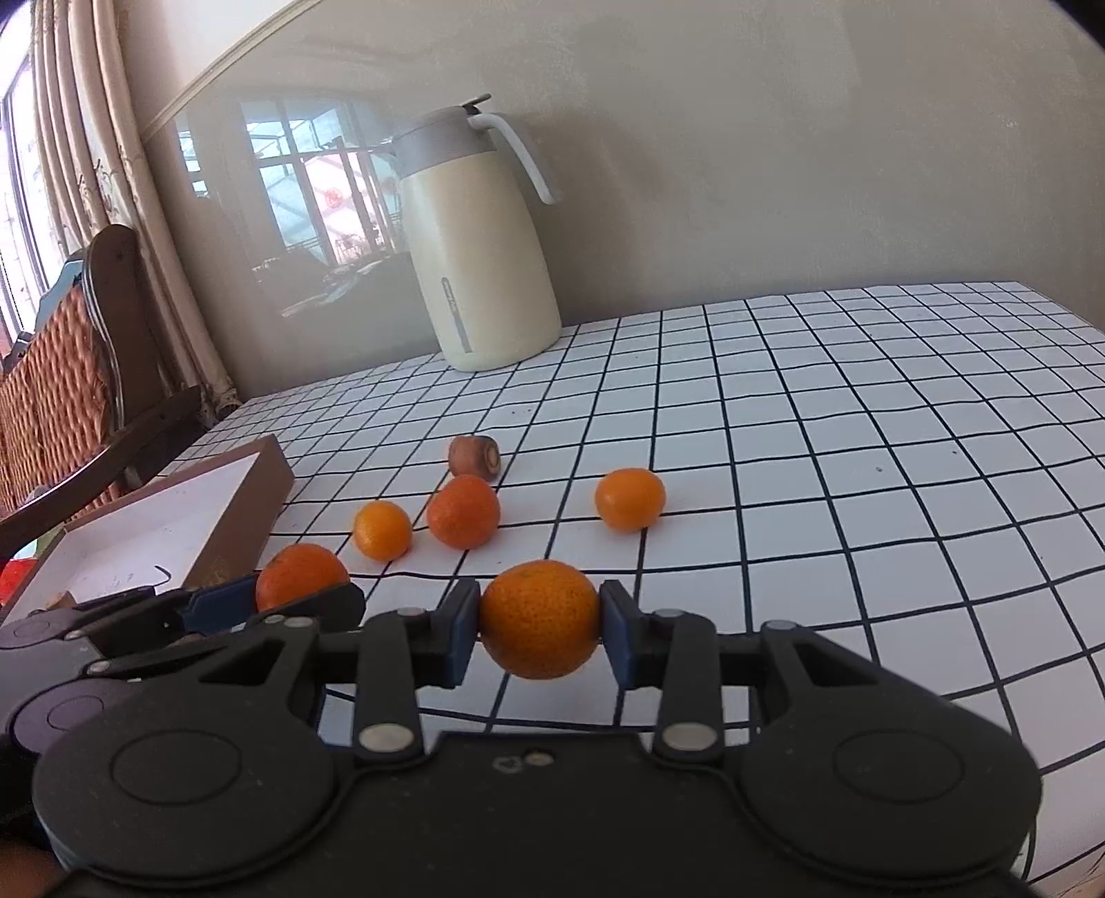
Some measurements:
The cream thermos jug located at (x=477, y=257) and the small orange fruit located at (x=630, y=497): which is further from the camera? The cream thermos jug is further away.
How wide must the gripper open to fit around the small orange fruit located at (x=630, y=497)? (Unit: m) Best guess: 0.033 m.
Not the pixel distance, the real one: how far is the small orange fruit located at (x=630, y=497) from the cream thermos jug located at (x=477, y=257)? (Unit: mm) Straight line: 322 mm.
